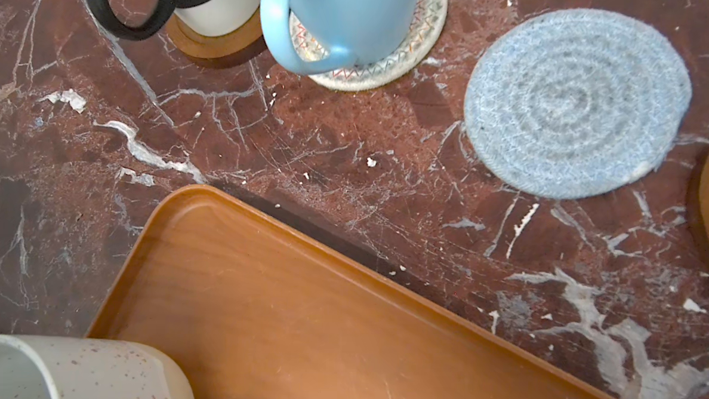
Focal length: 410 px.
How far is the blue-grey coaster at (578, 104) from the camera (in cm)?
22.2
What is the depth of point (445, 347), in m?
0.208
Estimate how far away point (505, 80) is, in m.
0.230
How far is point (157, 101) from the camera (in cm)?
31.0
